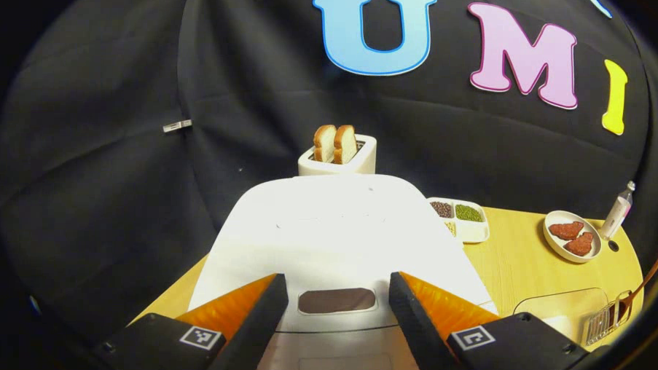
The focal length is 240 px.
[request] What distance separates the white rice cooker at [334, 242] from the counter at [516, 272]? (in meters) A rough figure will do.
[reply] 0.40
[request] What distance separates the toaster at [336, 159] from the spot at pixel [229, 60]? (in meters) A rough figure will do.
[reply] 0.54
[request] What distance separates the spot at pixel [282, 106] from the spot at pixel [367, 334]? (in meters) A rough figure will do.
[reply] 0.66
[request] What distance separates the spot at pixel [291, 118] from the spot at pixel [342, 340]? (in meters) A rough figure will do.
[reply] 0.63
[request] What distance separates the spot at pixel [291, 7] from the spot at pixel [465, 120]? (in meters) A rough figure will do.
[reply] 0.60
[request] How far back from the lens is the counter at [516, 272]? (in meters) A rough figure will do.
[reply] 0.31
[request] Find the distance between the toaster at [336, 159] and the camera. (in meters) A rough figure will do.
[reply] 0.43
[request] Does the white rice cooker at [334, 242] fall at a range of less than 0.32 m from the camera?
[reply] Yes.
